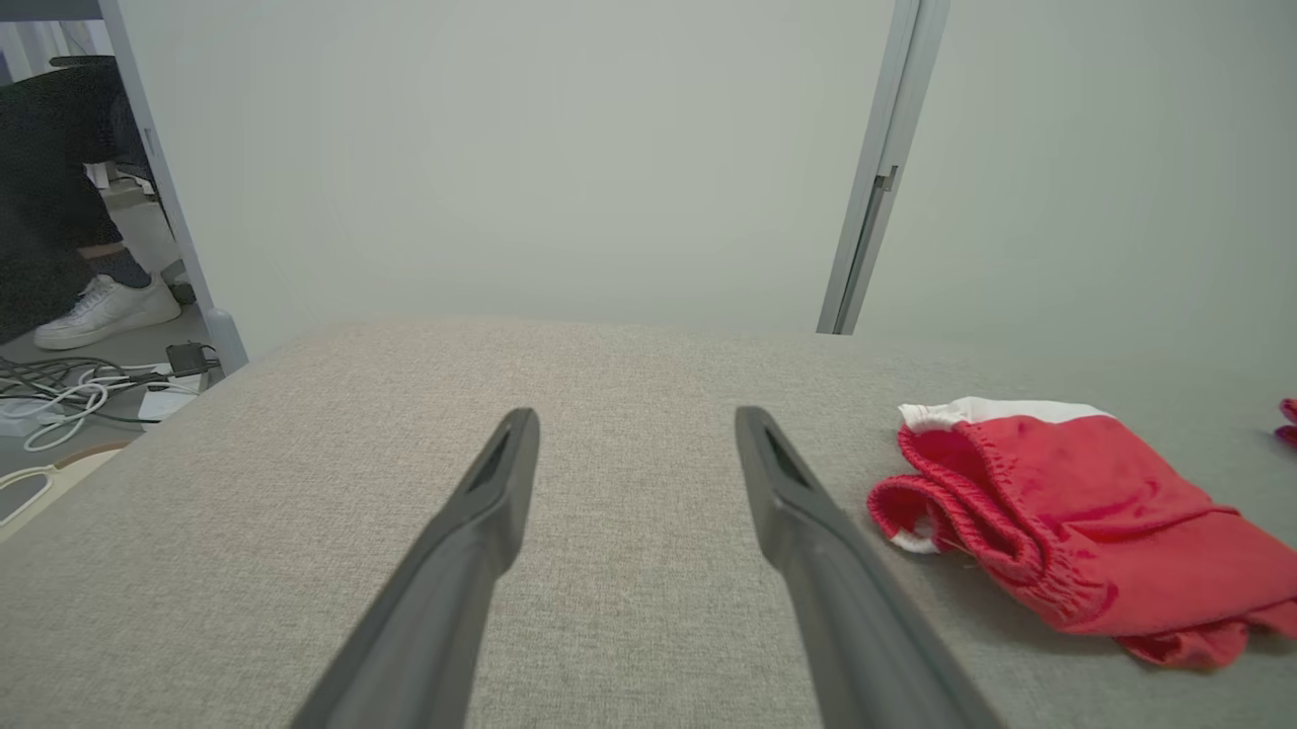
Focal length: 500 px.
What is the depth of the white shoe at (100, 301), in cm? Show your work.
Actual span ~ 13.8 cm
Edge pixels: (94, 279), (111, 336)
Apparent span = sqrt((111 - 94)**2 + (336 - 279)**2) = 59 px
Distance from the camera = focal length * actual span / apparent span = 500 * 13.8 / 59 = 116.9 cm
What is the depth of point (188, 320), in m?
1.24
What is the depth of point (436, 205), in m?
0.68
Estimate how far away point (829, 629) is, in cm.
6.4
